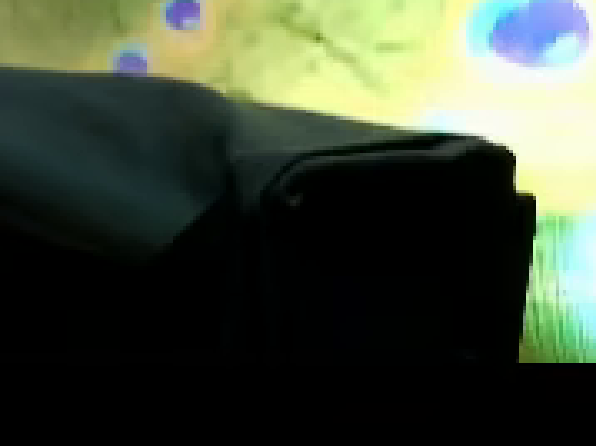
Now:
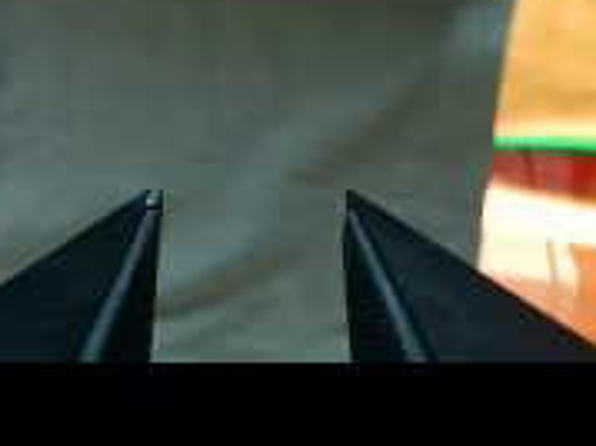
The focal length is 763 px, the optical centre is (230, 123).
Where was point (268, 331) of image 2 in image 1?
out of view
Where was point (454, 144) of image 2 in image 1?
out of view
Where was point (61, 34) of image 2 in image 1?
out of view
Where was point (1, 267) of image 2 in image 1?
out of view
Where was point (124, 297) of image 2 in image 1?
on the gripper
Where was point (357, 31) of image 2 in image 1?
out of view
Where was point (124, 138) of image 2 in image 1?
out of view
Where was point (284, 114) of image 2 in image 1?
out of view
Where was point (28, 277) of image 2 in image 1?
on the gripper
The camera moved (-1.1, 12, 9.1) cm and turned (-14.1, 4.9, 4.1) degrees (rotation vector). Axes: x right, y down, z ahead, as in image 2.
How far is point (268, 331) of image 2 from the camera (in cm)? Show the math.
In image 1: out of view, so can't triangulate
Depth ≈ 29.4 cm
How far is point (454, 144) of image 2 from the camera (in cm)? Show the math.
In image 1: out of view, so can't triangulate
Depth ≈ 25.3 cm
